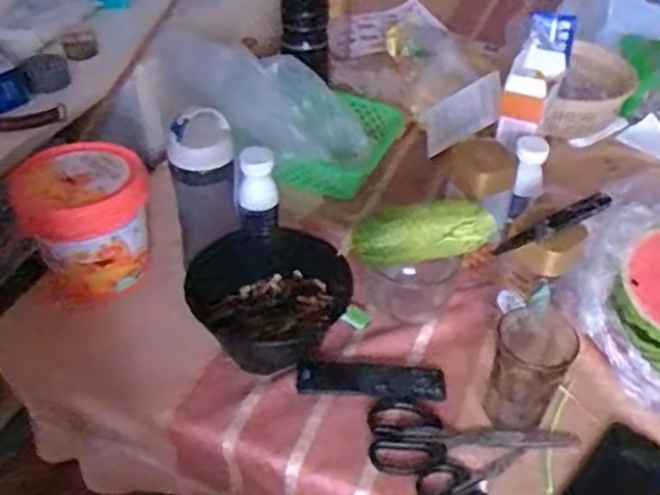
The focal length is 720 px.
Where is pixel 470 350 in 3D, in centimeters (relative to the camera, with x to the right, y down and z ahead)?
(15.0, 11.0, 76.6)

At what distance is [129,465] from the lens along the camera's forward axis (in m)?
0.78

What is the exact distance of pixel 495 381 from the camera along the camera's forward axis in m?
0.68

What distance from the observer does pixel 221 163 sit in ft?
2.39

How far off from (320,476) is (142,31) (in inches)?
28.27

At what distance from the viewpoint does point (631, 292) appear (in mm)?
679

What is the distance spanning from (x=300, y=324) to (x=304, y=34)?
1.553 feet

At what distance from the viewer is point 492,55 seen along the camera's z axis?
1.15 metres

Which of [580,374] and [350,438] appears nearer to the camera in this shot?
[350,438]

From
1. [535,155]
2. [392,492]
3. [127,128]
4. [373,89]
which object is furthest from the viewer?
[373,89]

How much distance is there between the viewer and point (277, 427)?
68.0 centimetres

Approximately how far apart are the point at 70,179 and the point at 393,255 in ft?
1.13

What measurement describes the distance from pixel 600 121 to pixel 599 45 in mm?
149

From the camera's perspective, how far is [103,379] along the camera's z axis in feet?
2.58

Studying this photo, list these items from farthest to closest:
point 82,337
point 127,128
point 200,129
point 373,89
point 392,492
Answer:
point 373,89, point 127,128, point 82,337, point 200,129, point 392,492

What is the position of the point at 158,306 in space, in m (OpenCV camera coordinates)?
(-0.193, 0.067, 0.813)

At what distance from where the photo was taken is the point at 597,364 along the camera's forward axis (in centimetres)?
74.1

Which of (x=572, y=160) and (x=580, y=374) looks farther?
(x=572, y=160)

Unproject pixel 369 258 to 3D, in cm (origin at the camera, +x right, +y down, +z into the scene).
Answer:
(4.0, 1.1, 72.2)

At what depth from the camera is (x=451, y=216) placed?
0.72 m

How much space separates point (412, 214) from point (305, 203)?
240 mm

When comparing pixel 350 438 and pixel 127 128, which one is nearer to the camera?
pixel 350 438

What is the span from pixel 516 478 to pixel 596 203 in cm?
27.8
